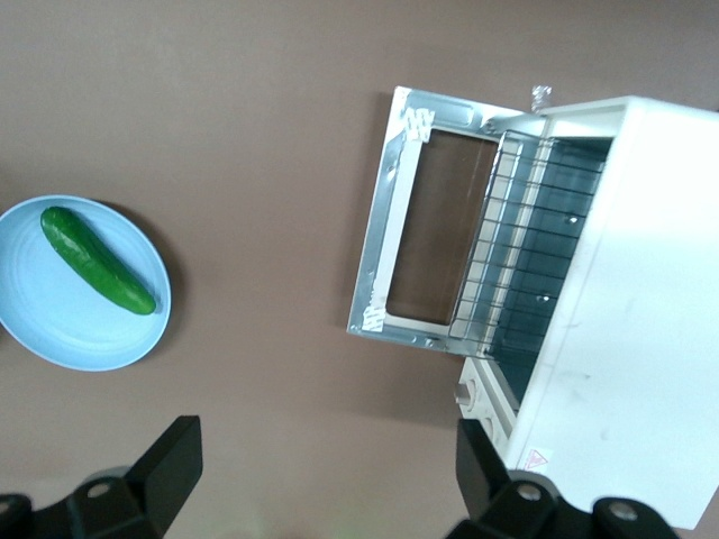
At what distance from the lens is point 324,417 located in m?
0.614

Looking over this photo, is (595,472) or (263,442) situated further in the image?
(263,442)

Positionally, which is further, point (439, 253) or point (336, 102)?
point (439, 253)

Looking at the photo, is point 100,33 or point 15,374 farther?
point 15,374

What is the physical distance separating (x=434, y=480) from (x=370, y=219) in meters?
0.416

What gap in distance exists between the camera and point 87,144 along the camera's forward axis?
0.496m

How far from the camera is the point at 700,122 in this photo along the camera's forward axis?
296mm

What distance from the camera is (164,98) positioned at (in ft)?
1.582

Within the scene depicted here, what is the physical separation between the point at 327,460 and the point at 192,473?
21.89 inches

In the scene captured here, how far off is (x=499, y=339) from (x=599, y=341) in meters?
0.169

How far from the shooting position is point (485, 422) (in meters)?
0.444

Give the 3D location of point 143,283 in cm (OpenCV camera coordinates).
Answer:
(-27.8, 1.7, 54.2)

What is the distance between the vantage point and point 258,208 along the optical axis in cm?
52.2

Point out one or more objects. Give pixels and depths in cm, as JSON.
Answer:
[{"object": "plate", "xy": [46, 326], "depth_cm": 55.3}]

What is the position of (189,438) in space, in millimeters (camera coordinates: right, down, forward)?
(-51, 49, 126)

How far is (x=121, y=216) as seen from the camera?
50.3 centimetres

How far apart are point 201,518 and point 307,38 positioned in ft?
2.282

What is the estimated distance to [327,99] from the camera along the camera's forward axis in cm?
48.7
